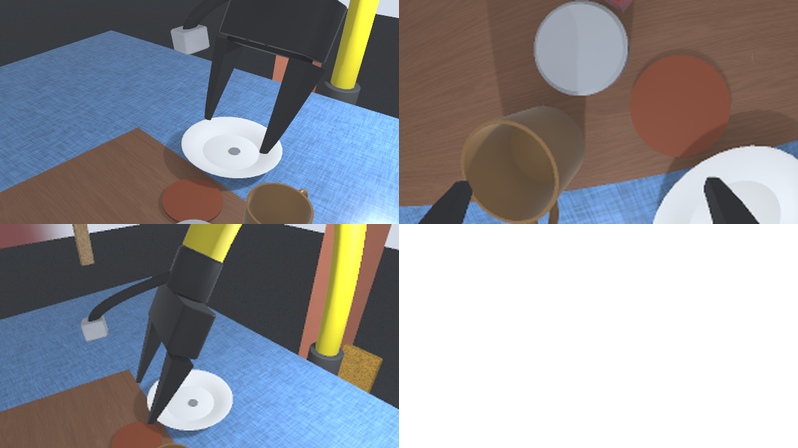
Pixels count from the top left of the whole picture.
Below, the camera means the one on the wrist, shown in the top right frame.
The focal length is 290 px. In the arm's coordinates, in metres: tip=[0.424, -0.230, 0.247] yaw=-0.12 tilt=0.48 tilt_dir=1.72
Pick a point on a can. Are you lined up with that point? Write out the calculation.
Can: at (581, 48)
Spot straight below the gripper: (618, 124)
Offset right in the image ≈ -0.027 m
Offset up in the image ≈ 0.072 m
Image right, in the arm's axes = (cos(yaw), sin(yaw)) = (cos(-0.12), sin(-0.12)) = (0.993, -0.120)
Image up, in the arm's axes = (-sin(yaw), cos(yaw)) = (0.120, 0.993)
Move = offset right * image right + offset up * image up = -0.027 * (0.993, -0.120) + 0.072 * (0.120, 0.993) = (-0.018, 0.075) m
Target = tip + move = (0.424, -0.230) + (-0.018, 0.075) = (0.406, -0.155) m
Distance to move = sqrt((-0.018)^2 + 0.075^2) = 0.077 m
Lined up (within 0.02 m)? 0.077 >= 0.02, so no
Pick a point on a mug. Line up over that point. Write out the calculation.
Mug: at (523, 166)
Spot straight below the gripper: (618, 124)
Offset right in the image ≈ -0.102 m
Offset up in the image ≈ -0.046 m
Image right, in the arm's axes = (cos(yaw), sin(yaw)) = (cos(-0.12), sin(-0.12)) = (0.993, -0.120)
Image up, in the arm's axes = (-sin(yaw), cos(yaw)) = (0.120, 0.993)
Move = offset right * image right + offset up * image up = -0.102 * (0.993, -0.120) + (-0.046) * (0.120, 0.993) = (-0.107, -0.033) m
Target = tip + move = (0.424, -0.230) + (-0.107, -0.033) = (0.317, -0.263) m
Distance to move = sqrt((-0.107)^2 + (-0.033)^2) = 0.112 m
Lined up to begin with (within 0.02 m)? 0.112 >= 0.02, so no
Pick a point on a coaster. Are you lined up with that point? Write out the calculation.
Coaster: at (680, 105)
Spot straight below the gripper: (618, 124)
Offset right in the image ≈ 0.060 m
Offset up in the image ≈ 0.018 m
Image right, in the arm's axes = (cos(yaw), sin(yaw)) = (cos(-0.12), sin(-0.12)) = (0.993, -0.120)
Image up, in the arm's axes = (-sin(yaw), cos(yaw)) = (0.120, 0.993)
Move = offset right * image right + offset up * image up = 0.060 * (0.993, -0.120) + 0.018 * (0.120, 0.993) = (0.062, 0.011) m
Target = tip + move = (0.424, -0.230) + (0.062, 0.011) = (0.486, -0.219) m
Distance to move = sqrt(0.062^2 + 0.011^2) = 0.063 m
Lined up (within 0.02 m)? 0.063 >= 0.02, so no
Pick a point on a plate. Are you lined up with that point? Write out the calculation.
Plate: at (763, 193)
Spot straight below the gripper: (618, 124)
Offset right in the image ≈ 0.154 m
Offset up in the image ≈ -0.075 m
Image right, in the arm's axes = (cos(yaw), sin(yaw)) = (cos(-0.12), sin(-0.12)) = (0.993, -0.120)
Image up, in the arm's axes = (-sin(yaw), cos(yaw)) = (0.120, 0.993)
Move = offset right * image right + offset up * image up = 0.154 * (0.993, -0.120) + (-0.075) * (0.120, 0.993) = (0.144, -0.093) m
Target = tip + move = (0.424, -0.230) + (0.144, -0.093) = (0.568, -0.323) m
Distance to move = sqrt(0.144^2 + (-0.093)^2) = 0.171 m
Lined up (within 0.02 m)? 0.171 >= 0.02, so no
